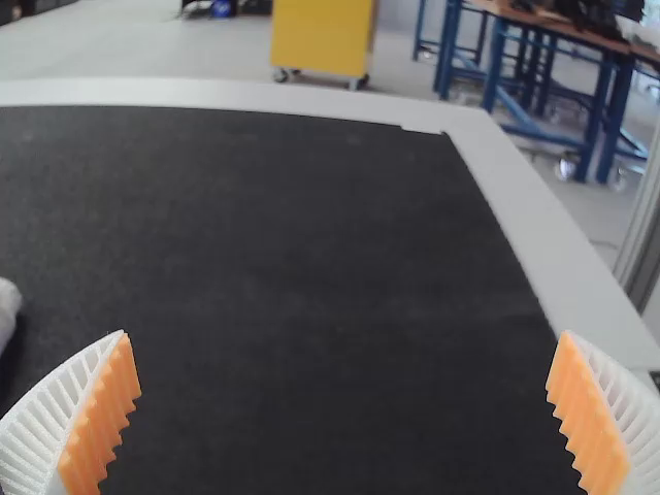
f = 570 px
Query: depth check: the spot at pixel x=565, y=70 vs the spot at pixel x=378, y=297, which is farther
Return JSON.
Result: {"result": "spot at pixel x=565, y=70"}
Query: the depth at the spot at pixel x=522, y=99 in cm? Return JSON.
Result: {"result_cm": 380.1}
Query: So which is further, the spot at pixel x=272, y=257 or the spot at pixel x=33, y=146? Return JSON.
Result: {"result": "spot at pixel x=33, y=146"}
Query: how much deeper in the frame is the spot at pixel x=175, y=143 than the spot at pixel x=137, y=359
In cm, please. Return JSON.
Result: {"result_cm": 35.9}
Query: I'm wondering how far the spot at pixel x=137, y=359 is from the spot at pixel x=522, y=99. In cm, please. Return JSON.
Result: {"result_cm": 393.7}
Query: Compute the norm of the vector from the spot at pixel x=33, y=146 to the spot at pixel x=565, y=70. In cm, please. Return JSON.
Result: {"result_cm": 525.5}
